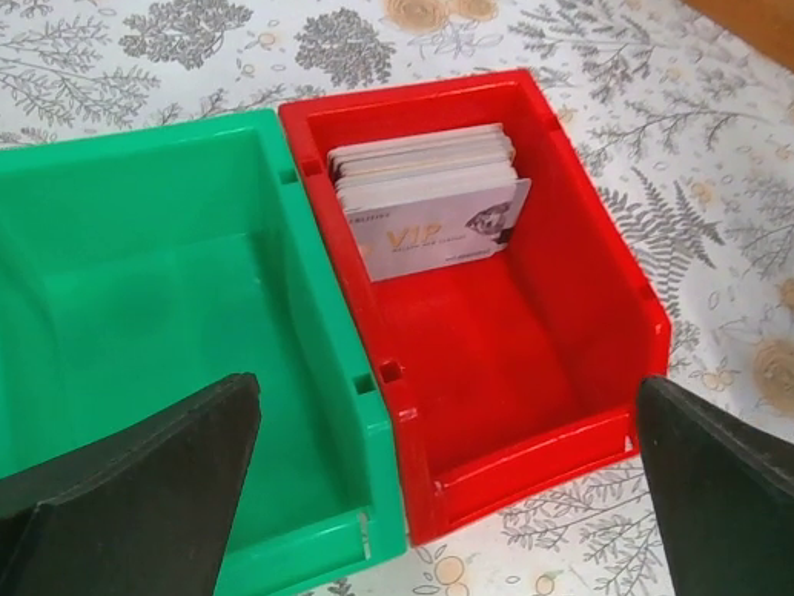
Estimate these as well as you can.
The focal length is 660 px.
**What is the distance that the fingertips are from the red bin located at column 595, row 292?**
16.0cm

